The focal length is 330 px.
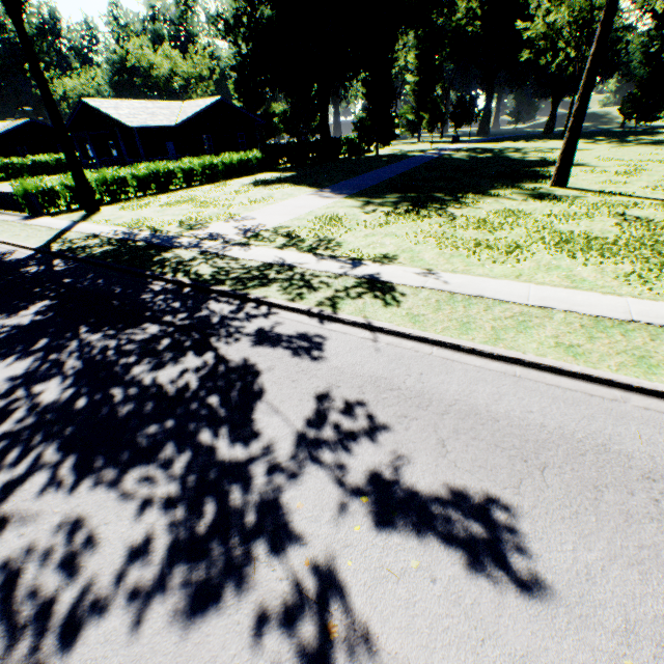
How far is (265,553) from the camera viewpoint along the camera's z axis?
3244 mm

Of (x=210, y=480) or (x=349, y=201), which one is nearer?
(x=210, y=480)

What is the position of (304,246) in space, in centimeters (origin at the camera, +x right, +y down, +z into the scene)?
(-97, -302, 1170)

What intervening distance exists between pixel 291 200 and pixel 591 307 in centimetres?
1638

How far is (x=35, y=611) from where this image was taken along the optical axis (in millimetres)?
2945

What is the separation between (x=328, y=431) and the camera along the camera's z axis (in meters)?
4.52

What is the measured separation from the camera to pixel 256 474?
13.1ft

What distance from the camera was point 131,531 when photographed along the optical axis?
3498 millimetres

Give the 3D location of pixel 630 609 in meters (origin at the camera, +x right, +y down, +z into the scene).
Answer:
(2.45, 2.28, 2.73)

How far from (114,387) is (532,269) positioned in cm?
993

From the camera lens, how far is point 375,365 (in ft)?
18.7

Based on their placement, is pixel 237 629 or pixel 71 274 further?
pixel 71 274

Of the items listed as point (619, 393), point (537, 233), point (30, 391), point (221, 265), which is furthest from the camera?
point (537, 233)

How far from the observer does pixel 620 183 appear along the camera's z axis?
18.5 metres

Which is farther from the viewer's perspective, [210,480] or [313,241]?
[313,241]

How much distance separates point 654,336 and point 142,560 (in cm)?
818

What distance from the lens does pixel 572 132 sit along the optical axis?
55.5 feet

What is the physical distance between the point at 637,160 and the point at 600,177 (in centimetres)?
997

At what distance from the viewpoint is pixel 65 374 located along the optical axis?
5.96m

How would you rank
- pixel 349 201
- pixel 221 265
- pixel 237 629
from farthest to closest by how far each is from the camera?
pixel 349 201 → pixel 221 265 → pixel 237 629

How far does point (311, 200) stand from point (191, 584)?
18719 mm

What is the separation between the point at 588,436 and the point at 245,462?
172 inches

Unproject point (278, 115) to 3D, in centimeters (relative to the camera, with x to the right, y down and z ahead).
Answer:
(-1014, -4105, 6300)
